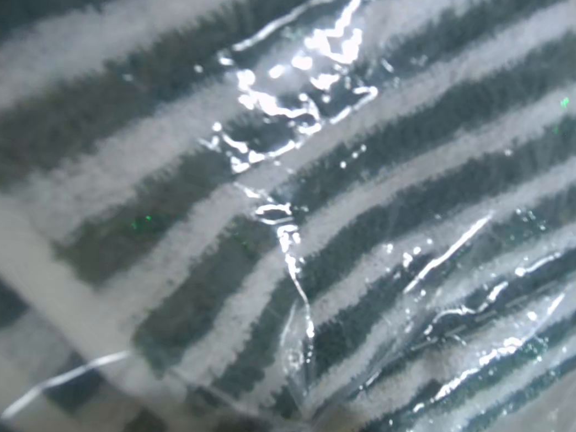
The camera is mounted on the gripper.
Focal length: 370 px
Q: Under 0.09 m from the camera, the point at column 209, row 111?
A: Yes
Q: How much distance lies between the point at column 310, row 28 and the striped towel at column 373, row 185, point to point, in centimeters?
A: Looks like 2.8 cm.
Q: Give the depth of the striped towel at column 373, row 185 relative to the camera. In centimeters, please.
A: Around 7.4 cm.
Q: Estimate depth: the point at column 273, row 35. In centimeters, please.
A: It's roughly 6.4 cm from the lens.
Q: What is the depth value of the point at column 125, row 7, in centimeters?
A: That's 6.1 cm.
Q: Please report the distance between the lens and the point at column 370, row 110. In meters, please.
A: It's about 0.069 m away.
